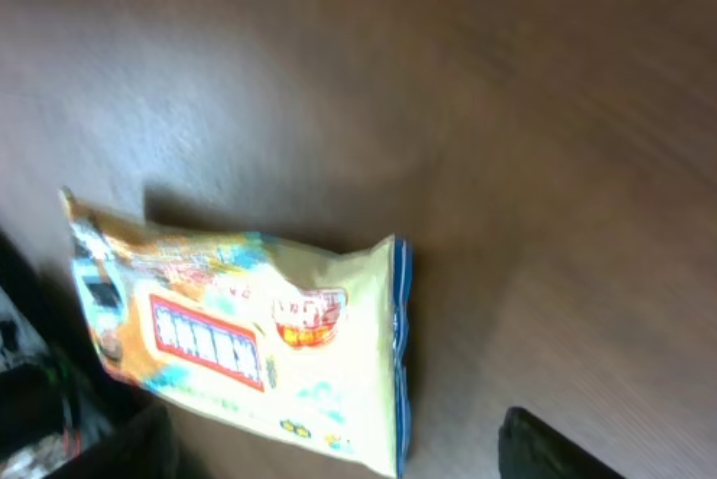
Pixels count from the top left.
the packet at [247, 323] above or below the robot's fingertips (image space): above
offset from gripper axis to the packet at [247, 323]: left: 0.05 m, then down: 0.06 m
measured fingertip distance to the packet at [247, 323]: 0.16 m
